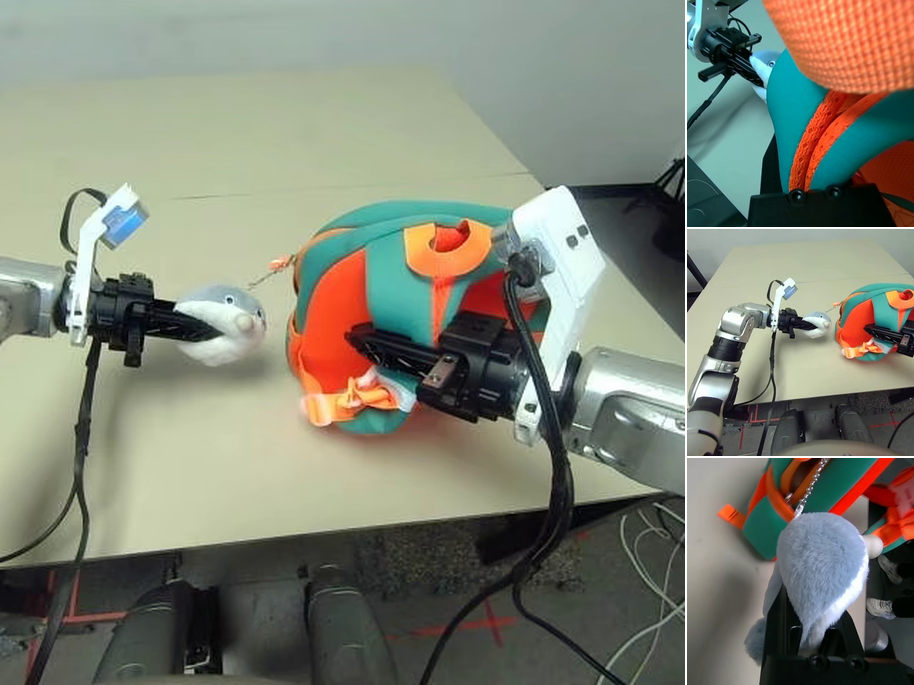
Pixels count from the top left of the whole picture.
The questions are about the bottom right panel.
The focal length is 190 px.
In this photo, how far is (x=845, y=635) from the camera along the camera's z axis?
0.280 ft

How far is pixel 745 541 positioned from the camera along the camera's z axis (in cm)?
23.7

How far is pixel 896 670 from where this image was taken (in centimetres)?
6.4

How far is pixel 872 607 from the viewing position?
1.042m

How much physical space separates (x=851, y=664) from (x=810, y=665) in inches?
0.57

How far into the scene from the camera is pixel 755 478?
0.905 ft

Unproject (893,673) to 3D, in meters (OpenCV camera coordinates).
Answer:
(0.030, 0.034, 0.063)

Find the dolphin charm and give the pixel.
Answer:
(824, 566)

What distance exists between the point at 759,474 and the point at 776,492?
0.140 m

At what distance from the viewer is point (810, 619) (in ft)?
0.262

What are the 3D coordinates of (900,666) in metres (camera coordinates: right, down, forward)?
(0.034, 0.032, 0.065)

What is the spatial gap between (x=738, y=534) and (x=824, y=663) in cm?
21.1

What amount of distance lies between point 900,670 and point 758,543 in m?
0.182

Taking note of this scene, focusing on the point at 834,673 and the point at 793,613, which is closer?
the point at 834,673

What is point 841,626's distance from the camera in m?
0.089

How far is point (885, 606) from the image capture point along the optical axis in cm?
102.5

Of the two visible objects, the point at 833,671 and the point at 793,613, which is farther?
the point at 793,613
